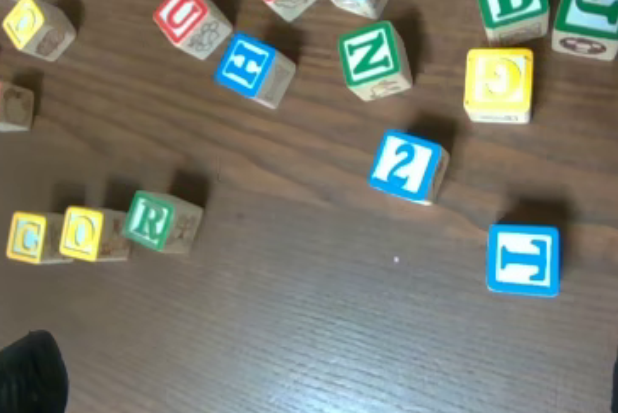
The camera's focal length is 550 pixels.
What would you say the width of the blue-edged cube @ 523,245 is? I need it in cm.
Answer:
3.0 centimeters
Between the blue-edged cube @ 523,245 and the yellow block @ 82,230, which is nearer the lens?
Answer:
the blue-edged cube
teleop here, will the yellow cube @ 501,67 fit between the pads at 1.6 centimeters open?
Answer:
no
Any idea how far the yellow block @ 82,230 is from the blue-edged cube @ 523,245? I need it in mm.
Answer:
253 millimeters
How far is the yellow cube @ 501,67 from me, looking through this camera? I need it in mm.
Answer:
260 millimeters
